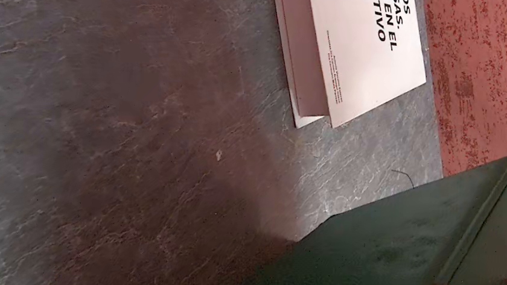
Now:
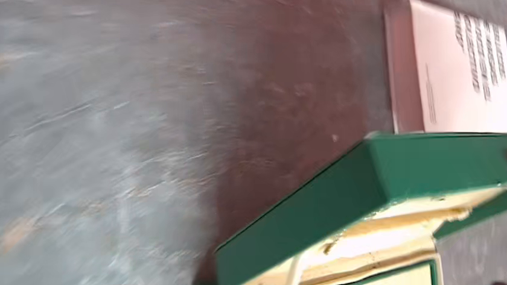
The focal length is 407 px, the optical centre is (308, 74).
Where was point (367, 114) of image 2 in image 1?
[258, 106]
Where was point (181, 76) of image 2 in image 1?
out of view
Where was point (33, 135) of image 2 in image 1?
out of view
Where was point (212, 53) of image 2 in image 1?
out of view
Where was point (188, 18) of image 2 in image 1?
out of view
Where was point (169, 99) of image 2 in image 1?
out of view
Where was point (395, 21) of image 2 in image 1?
out of view
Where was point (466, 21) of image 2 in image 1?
out of view
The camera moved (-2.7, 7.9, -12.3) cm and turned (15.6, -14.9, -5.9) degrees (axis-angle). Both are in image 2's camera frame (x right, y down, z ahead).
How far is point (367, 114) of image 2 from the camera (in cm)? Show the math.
In image 1: (258, 106)
Lens distortion: small
Corrected for the turn = (258, 106) rotated by (-15.6, 14.9, 5.9) degrees = (356, 223)
Parallax in y = 223 - 114 = 109 px
Pixels from centre = 223 - 74 = 149 px
Depth = (focal length * move down - pixels from centre * move ahead) / parallax = (407 * 7.9 - 149 * (-12.3)) / 109 = (3215.3 - (-1832.7)) / 109 = 5048 / 109 = 46.3 cm
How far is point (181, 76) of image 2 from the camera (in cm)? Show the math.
In image 1: out of view, so can't triangulate
Depth ≈ 33.2 cm
